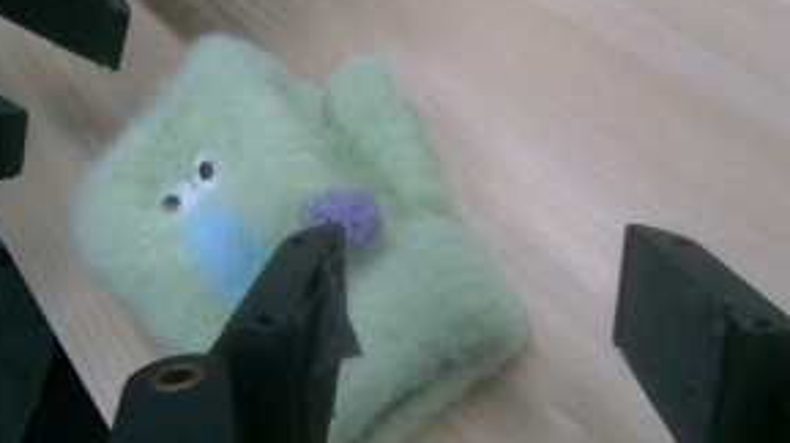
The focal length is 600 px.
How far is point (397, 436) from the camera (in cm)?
14.7
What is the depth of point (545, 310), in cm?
15.5
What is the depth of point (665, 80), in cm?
17.6
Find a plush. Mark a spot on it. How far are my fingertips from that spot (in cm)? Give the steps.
Where the fingertips would meet: pixel (475, 261), depth ≈ 11.2 cm
Plush: pixel (258, 154), depth ≈ 14.2 cm
Forward = object depth - fingertip depth = 14.2 - 11.2 = 3.0 cm
Right of the fingertips ≈ -4.9 cm
Down from the fingertips ≈ -2.4 cm
Total distance = √(forward² + right² + down²) = √(3.0² + (-4.9)² + (-2.4)²) = 6.2 cm
